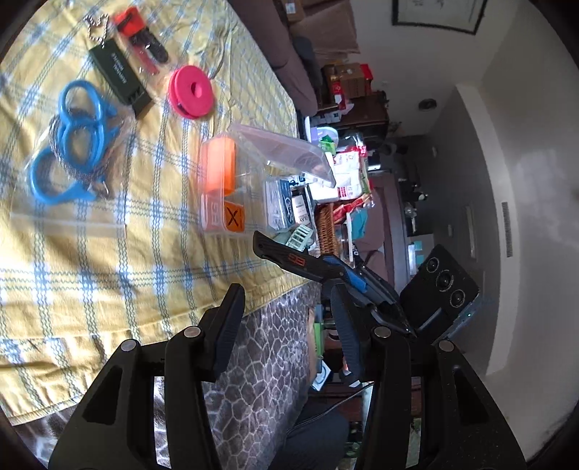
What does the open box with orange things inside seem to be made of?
It seems to be made of clear plastic.

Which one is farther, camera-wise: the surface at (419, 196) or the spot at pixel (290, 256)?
the surface at (419, 196)

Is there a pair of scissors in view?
Yes, on the left

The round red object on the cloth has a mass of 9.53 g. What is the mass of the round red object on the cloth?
9.53 g

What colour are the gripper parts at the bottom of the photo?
Black

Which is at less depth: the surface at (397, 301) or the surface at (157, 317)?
the surface at (157, 317)

